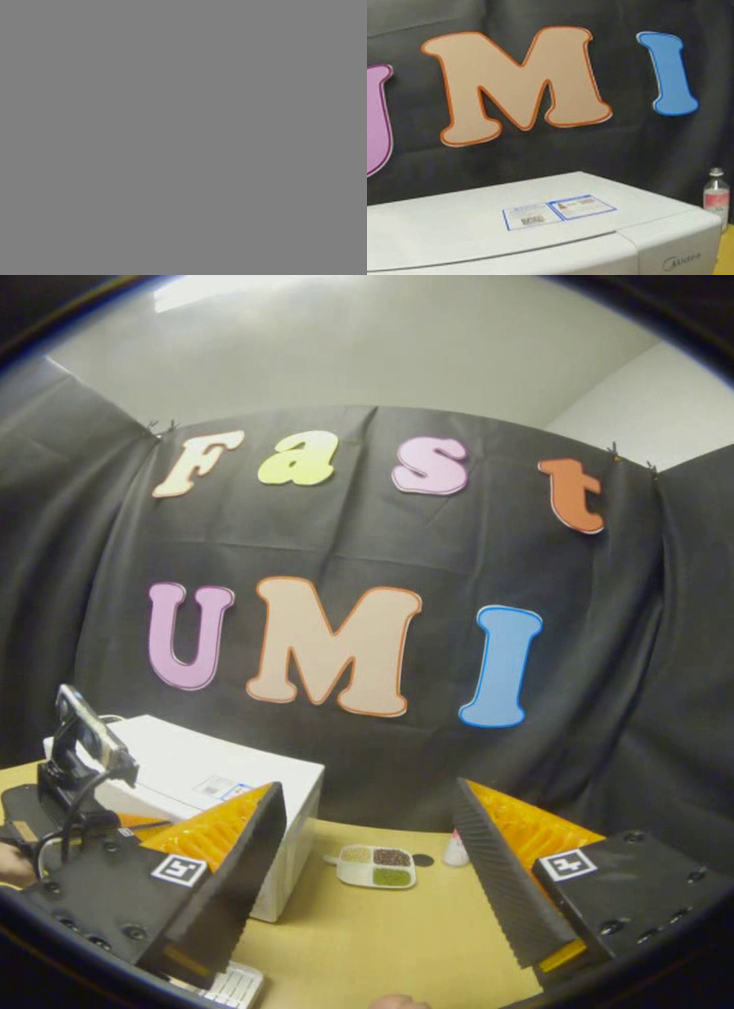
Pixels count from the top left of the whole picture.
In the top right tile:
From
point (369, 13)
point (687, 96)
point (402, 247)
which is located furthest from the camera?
point (687, 96)

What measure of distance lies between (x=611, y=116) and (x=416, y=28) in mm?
477

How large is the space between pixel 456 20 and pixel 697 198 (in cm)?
77.5

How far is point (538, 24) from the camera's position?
0.574 m

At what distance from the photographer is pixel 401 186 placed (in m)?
0.505

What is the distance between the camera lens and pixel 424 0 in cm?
50.2

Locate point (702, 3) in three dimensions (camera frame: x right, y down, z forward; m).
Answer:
(0.468, -0.509, 0.690)

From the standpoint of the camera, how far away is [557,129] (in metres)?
0.584

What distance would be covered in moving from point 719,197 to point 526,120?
45.8 cm

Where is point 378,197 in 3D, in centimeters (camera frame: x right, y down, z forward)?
(-36.0, 12.6, 49.2)

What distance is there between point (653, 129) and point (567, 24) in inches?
13.47

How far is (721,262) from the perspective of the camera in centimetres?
40.9

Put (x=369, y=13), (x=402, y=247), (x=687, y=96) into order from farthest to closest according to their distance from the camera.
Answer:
(x=687, y=96) → (x=369, y=13) → (x=402, y=247)

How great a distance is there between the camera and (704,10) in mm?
688

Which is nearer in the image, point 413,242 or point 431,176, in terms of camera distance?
point 413,242

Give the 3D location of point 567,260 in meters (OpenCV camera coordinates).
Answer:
(0.010, 0.071, 0.129)

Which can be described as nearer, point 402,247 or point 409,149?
point 402,247

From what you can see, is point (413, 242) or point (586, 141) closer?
point (413, 242)

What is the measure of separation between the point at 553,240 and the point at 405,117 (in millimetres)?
472

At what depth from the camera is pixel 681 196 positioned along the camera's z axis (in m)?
0.665

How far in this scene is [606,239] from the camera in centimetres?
15.1

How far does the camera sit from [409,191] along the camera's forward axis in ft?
1.671

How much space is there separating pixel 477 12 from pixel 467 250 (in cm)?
56.3
